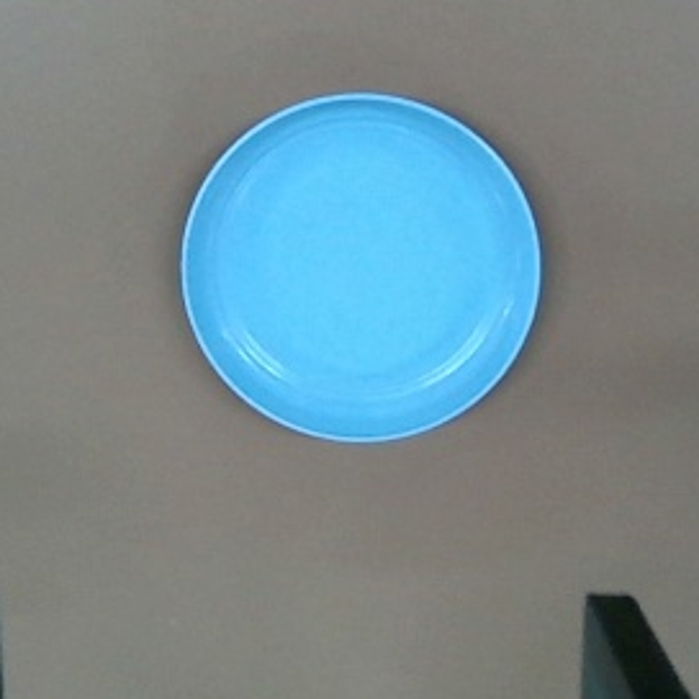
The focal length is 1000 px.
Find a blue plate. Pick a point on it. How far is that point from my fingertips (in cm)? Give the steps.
Where the fingertips would meet: at (300, 617), depth: about 16.4 cm
Blue plate: at (363, 258), depth: about 56.8 cm
Ahead = object depth - fingertip depth = 56.8 - 16.4 = 40.4 cm
Right of the fingertips: about 0.9 cm
Down from the fingertips: about -5.8 cm
Distance = sqrt(ahead^2 + right^2 + down^2) = sqrt(40.4^2 + 0.9^2 + (-5.8)^2) = 40.8 cm
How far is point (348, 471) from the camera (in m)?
0.603
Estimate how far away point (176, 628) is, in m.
0.627
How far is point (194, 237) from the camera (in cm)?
55.4
